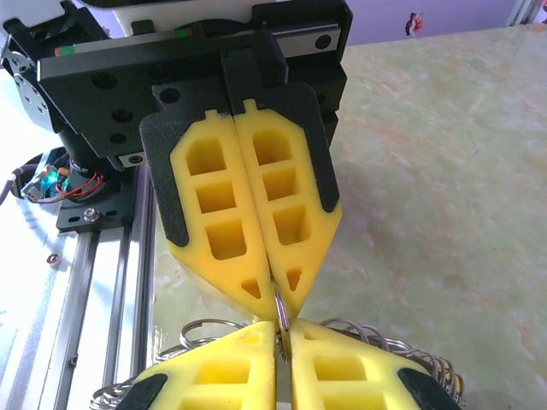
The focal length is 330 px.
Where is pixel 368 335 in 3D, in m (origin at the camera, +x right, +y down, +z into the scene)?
(0.068, 0.095, 0.243)

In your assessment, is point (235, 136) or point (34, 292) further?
point (34, 292)

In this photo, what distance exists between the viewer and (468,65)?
1.697 feet

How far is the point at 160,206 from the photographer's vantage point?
0.091 metres

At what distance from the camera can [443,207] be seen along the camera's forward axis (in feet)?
1.064

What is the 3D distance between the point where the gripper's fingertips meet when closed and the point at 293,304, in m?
0.009

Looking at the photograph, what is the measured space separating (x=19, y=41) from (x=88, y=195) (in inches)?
5.67

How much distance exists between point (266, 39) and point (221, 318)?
0.209 metres

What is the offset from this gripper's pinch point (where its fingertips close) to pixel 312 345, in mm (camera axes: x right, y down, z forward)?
(6, -5, -19)

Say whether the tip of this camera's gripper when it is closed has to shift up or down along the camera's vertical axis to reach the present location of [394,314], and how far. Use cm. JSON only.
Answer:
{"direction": "down", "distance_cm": 4.7}

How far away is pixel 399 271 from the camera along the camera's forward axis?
0.913ft

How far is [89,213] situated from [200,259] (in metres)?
0.276

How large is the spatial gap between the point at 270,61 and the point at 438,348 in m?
0.231

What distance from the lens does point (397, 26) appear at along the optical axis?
2.166ft

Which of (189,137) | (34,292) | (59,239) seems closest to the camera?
(189,137)

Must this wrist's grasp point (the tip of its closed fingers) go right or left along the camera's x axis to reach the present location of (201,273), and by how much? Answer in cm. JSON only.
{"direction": "left", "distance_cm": 2.2}

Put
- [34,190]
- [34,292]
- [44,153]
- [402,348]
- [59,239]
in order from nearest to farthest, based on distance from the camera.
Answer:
[402,348] → [34,292] → [59,239] → [34,190] → [44,153]

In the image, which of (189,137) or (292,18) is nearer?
(189,137)

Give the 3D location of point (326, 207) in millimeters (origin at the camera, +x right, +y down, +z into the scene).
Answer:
(15, 0, 98)

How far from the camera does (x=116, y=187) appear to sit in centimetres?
34.6

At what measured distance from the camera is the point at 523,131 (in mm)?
401

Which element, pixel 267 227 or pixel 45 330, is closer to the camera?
pixel 267 227

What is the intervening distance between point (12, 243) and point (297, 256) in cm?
33.3

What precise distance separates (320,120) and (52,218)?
12.97 inches

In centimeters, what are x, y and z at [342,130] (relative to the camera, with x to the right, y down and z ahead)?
(8.2, -9.3, 41.3)

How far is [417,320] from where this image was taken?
0.820ft

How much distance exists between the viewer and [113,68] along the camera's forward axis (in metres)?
0.097
